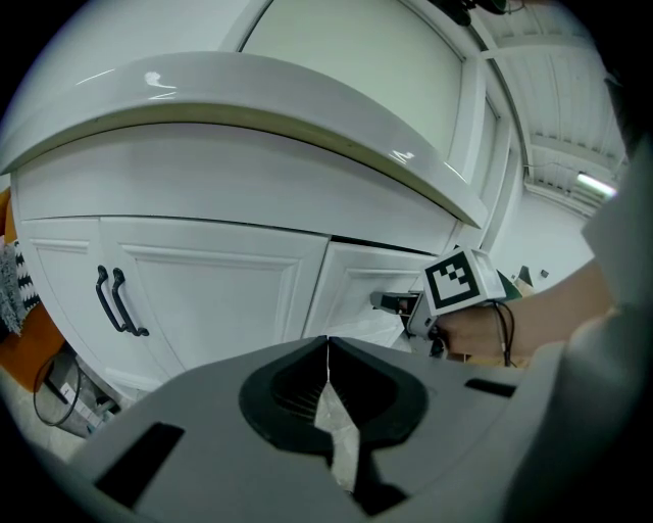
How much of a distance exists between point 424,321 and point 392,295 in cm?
7.1

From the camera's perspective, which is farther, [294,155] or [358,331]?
[358,331]

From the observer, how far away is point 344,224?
0.619 feet

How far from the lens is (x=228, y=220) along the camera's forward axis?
13.9cm

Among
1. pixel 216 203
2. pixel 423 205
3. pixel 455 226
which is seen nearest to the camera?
pixel 216 203

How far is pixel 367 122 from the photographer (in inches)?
4.08

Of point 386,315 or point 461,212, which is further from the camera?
point 386,315

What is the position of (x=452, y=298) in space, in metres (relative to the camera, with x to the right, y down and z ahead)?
(0.146, 0.043, 0.145)

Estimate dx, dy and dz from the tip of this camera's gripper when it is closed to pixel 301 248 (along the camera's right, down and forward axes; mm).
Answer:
(-37, -69, 74)

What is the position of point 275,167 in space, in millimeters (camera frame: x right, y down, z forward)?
(-47, -91, 131)

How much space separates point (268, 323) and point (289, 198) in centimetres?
18.6

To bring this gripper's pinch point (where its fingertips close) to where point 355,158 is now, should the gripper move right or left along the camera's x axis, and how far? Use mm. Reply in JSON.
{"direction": "right", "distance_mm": 26}

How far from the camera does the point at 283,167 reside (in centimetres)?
13.3

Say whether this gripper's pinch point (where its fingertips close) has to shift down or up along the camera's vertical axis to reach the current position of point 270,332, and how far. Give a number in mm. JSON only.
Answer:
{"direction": "down", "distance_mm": 66}

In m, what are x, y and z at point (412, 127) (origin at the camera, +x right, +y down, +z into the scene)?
(0.090, -0.139, 0.117)

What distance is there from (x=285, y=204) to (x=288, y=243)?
4.4 cm

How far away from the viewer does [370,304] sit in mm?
297

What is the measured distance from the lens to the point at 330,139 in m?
0.117

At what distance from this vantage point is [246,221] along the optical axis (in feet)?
0.479

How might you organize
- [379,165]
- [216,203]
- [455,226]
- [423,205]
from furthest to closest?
[455,226] → [423,205] → [379,165] → [216,203]

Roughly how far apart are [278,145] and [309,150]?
31mm

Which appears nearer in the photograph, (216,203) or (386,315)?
(216,203)

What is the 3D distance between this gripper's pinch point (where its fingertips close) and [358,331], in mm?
258

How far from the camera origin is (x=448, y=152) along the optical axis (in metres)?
0.933

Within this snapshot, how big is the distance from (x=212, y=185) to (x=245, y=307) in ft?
0.518

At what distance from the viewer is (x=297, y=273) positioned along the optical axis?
19.9 centimetres

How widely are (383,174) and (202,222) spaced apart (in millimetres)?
214
